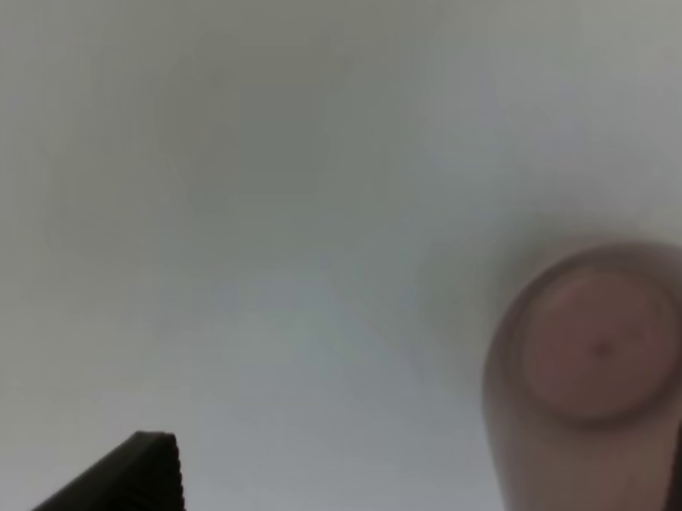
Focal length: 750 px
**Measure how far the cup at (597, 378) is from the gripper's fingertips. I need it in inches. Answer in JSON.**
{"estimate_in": 2.8}

